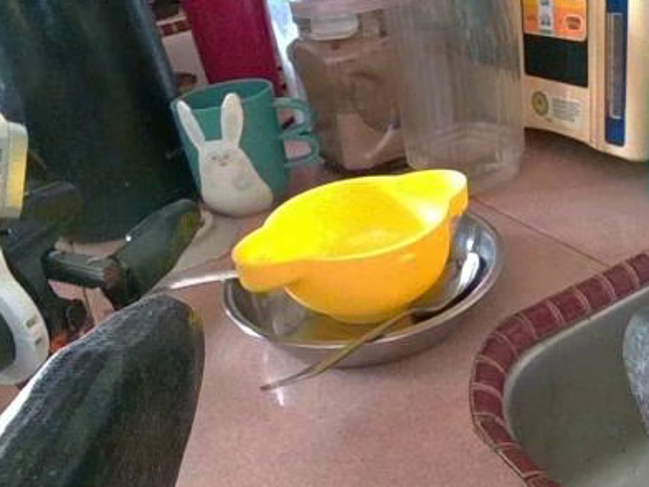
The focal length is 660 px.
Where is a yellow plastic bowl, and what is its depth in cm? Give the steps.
Location: (336, 273)
Opposite edges: (235, 264), (449, 240)
Size in pixels = √((449 - 235)² + (264 - 240)²) = 215 px
True size ≈ 11.4 cm
Distance from the camera = focal length × true size / size in pixels = 660 × 11.4 / 215 = 35.0 cm
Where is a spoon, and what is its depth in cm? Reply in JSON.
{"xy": [459, 276], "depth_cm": 37.2}
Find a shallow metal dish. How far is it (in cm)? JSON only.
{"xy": [270, 317], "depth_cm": 38.0}
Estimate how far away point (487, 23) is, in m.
0.461
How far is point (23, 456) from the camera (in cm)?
6.1
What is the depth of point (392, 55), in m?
0.504
